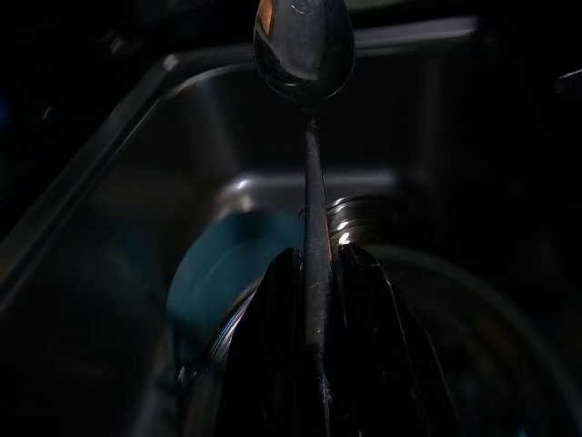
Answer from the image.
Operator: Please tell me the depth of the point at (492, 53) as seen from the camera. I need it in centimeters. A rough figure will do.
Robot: Around 36 centimeters.
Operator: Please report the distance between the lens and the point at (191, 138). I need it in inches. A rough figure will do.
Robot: Approximately 17 inches.
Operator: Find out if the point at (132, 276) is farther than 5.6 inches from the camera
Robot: Yes
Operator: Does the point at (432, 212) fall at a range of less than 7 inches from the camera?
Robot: No
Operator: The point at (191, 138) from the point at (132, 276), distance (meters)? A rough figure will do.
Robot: I get 0.17 meters.
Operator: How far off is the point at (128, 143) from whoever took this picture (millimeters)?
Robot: Close to 350 millimeters.
